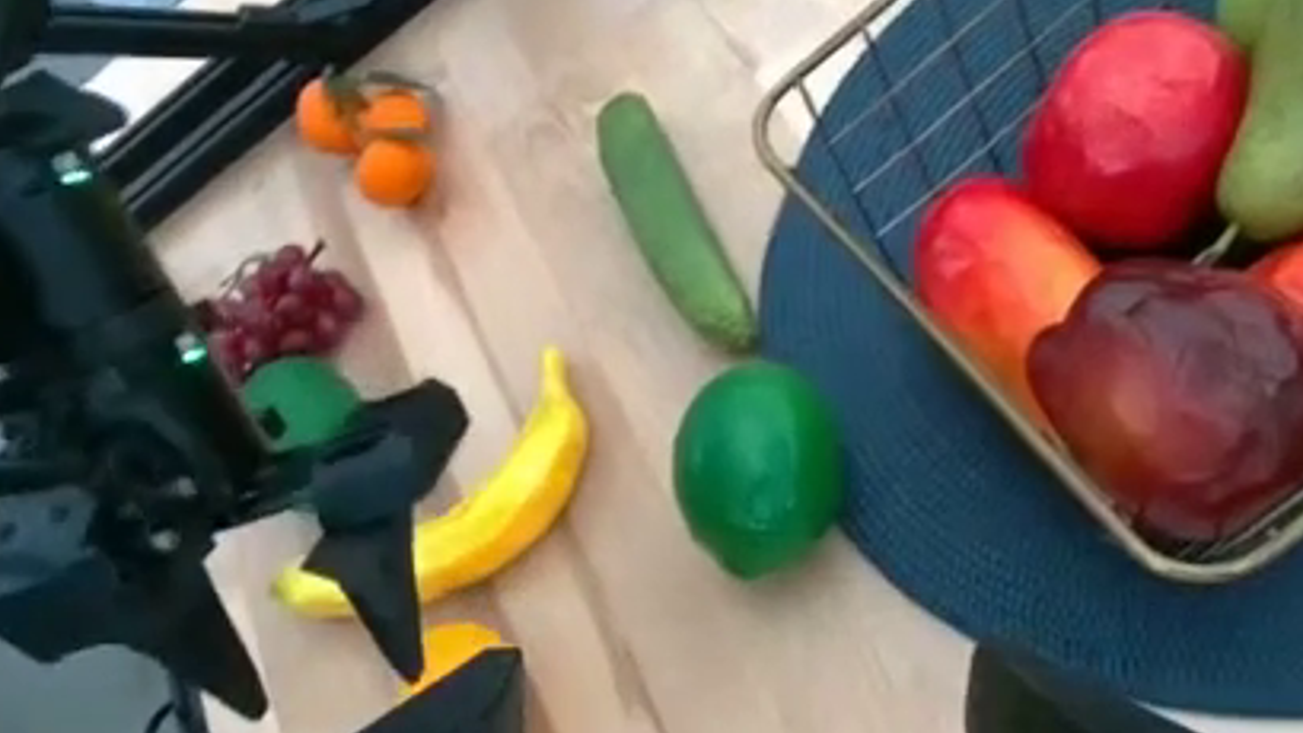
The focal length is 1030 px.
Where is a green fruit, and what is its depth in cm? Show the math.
Position in the image: (756, 438)
Edges: (726, 369), (790, 563)
Size in pixels = sqrt((790 - 726)^2 + (563 - 369)^2) = 204 px
Real size: about 8.1 cm
Distance = focal length * real size / size in pixels = 1030 * 8.1 / 204 = 40.9 cm
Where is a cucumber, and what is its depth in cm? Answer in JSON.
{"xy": [673, 231], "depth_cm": 47.5}
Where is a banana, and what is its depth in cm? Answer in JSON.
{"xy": [489, 530], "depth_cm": 46.8}
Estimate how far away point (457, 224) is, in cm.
57.6
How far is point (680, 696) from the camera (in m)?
0.44
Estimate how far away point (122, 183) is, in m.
0.70
